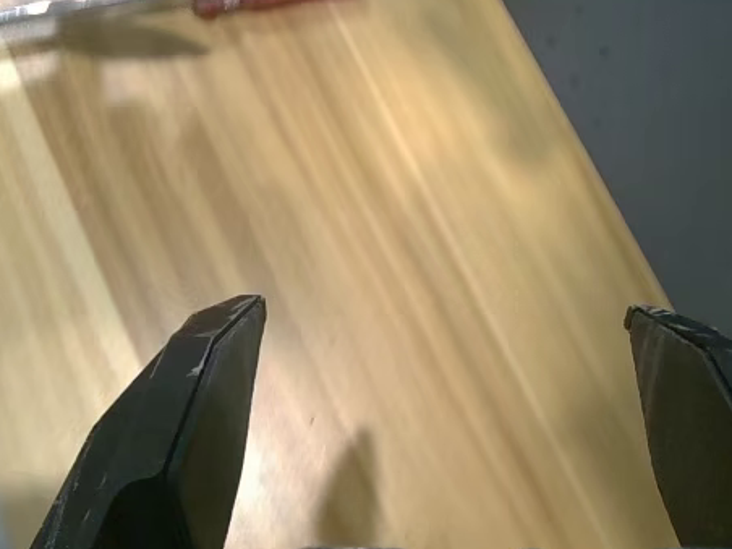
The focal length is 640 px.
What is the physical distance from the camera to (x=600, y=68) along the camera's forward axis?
12.04 inches

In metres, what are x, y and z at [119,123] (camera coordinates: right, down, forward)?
(-0.097, -0.059, 0.257)

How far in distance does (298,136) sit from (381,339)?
0.313 feet

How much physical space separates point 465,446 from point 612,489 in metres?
0.07

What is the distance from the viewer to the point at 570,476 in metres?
0.27

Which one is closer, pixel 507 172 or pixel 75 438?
pixel 75 438

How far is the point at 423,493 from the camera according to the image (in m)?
0.24

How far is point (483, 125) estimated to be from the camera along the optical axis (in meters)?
0.32

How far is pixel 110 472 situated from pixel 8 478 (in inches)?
6.10

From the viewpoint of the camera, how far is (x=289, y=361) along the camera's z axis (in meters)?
0.24

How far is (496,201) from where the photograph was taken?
30.4 centimetres

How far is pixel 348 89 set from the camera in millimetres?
299

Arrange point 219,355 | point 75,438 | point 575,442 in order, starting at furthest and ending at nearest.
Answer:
point 575,442, point 75,438, point 219,355

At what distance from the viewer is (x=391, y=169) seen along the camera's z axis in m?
0.29

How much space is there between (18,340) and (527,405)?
19.5cm

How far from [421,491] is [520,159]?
0.554ft

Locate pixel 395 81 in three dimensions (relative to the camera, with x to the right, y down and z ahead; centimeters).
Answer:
(1.5, -9.3, 31.0)

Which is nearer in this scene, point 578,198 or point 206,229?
point 206,229

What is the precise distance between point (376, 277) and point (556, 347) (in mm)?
89

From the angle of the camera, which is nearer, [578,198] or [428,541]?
[428,541]

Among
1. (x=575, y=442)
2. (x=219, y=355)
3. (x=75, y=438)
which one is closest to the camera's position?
(x=219, y=355)

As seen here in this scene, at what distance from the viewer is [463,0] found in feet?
1.13

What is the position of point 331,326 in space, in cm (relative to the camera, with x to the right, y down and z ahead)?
(-1.4, 2.0, 25.5)
